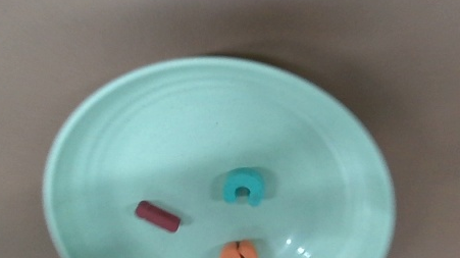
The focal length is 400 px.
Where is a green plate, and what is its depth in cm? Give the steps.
Location: (158, 138)
Endpoints: (44, 201), (394, 201)
Size in the image = 394 - 44 = 350 px
Real size ≈ 19.7 cm
Distance from the camera = focal length · real size / size in the image = 400 · 19.7 / 350 = 22.5 cm
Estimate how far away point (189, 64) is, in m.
0.185
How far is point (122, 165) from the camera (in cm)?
23.3
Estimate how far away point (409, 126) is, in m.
0.223
